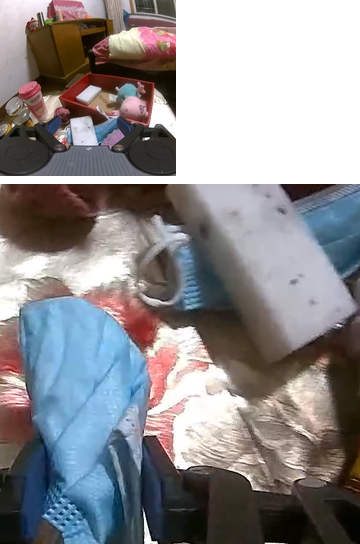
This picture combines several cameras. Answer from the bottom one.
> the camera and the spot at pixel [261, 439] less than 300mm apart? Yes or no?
yes
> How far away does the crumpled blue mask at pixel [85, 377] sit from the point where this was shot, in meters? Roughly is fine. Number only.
0.14
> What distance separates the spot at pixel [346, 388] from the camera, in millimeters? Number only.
255
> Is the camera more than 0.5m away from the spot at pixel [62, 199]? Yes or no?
no
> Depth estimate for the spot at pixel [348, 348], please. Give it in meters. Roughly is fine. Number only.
0.25
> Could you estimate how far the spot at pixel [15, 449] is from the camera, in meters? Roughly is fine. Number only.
0.19
